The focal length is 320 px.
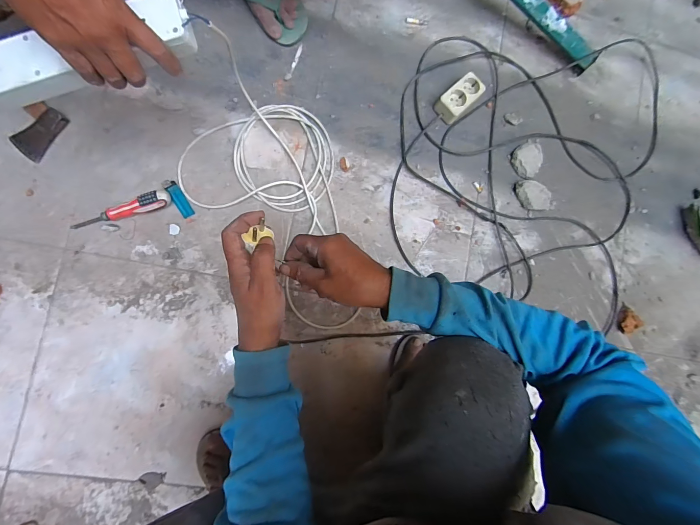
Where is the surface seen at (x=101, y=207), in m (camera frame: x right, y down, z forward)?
(-0.476, -0.106, 0.616)

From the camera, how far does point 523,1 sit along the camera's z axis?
0.699 meters

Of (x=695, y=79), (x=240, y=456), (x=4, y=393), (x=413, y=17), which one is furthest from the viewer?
(x=695, y=79)

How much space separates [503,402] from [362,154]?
1.862 feet

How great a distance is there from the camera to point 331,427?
2.163 ft

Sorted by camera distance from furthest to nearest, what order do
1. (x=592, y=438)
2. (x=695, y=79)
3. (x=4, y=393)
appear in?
1. (x=695, y=79)
2. (x=4, y=393)
3. (x=592, y=438)

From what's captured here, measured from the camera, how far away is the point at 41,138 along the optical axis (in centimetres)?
59.1

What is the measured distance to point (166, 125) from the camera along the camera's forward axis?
25.20 inches

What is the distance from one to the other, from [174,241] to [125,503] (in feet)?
1.617

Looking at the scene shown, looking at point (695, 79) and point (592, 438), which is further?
point (695, 79)

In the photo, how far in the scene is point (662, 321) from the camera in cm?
79.7

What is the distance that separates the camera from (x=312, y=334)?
65.8cm

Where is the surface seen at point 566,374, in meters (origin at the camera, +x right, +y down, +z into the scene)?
(0.206, 0.107, 0.307)

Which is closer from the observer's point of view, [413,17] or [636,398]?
[636,398]

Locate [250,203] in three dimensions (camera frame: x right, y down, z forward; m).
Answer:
(-0.201, -0.119, 0.649)

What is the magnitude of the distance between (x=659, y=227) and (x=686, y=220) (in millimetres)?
86

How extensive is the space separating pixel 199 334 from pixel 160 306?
9.3 cm

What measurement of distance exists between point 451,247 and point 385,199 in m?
0.184

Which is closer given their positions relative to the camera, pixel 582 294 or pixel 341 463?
pixel 341 463

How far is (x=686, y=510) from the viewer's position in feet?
0.669

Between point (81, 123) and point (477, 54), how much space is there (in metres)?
0.853

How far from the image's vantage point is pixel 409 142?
0.717 meters

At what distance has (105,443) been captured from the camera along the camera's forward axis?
1.934 feet
